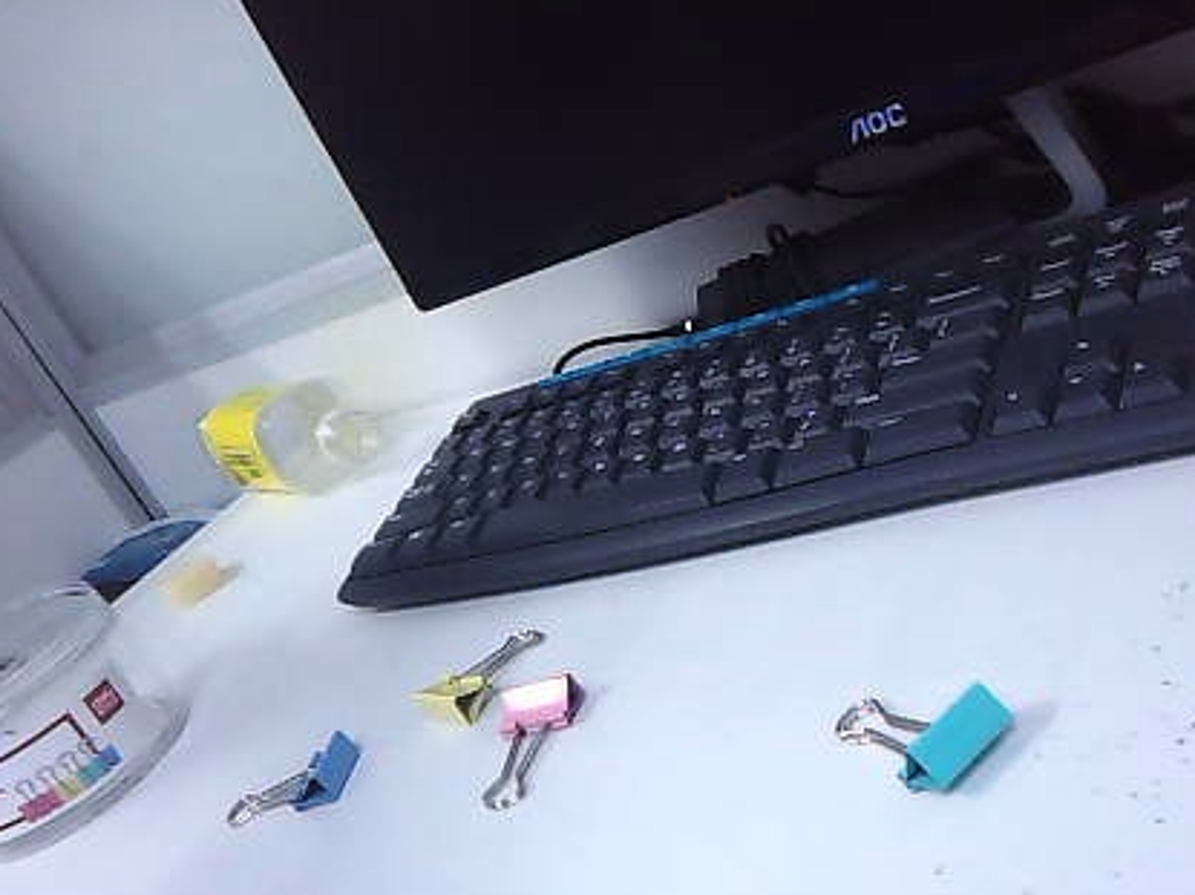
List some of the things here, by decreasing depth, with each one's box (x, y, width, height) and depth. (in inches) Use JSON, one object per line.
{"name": "clear bottle", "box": [199, 380, 181, 112], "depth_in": 28.3}
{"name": "yellow binder clip", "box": [412, 630, 132, 95], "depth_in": 17.4}
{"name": "blue binder clip", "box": [227, 731, 133, 98], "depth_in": 17.1}
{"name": "pink binder clip", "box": [481, 673, 104, 139], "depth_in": 16.1}
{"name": "teal binder clip", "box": [835, 682, 179, 109], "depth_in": 11.7}

